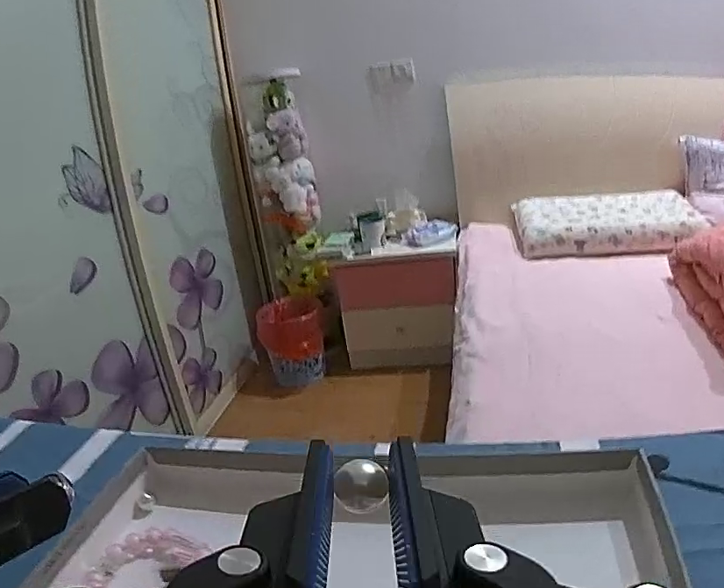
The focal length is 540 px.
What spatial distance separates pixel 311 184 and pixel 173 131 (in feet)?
1.998

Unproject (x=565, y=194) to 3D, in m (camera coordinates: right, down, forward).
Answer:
(0.792, -0.395, 1.987)

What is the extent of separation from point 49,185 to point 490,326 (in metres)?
1.171

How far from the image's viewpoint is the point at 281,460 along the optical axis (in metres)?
0.331

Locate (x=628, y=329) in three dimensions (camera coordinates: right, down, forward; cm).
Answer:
(61.5, 7.8, 114.5)

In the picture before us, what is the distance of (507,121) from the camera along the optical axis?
1966 millimetres

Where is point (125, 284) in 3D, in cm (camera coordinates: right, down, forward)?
(-70.4, -3.4, 151.1)

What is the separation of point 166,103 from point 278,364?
105.4cm

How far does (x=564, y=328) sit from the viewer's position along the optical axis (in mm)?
1208

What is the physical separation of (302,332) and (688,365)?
4.451 ft

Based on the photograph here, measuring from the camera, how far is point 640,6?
1741 mm

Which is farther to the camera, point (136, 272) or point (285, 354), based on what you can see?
point (285, 354)

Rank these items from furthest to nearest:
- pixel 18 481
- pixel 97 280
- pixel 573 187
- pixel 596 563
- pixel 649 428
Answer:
pixel 573 187
pixel 97 280
pixel 649 428
pixel 596 563
pixel 18 481

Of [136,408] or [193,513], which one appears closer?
[193,513]

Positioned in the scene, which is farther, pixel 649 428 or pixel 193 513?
pixel 649 428

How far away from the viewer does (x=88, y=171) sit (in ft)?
4.477

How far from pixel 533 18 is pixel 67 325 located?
6.375 feet

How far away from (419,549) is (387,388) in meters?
1.904

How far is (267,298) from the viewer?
7.915ft

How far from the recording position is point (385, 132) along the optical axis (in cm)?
213.8

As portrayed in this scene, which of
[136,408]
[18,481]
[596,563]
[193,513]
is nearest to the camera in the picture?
[18,481]

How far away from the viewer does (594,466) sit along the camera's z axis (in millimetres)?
284

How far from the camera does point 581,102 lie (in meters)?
1.877
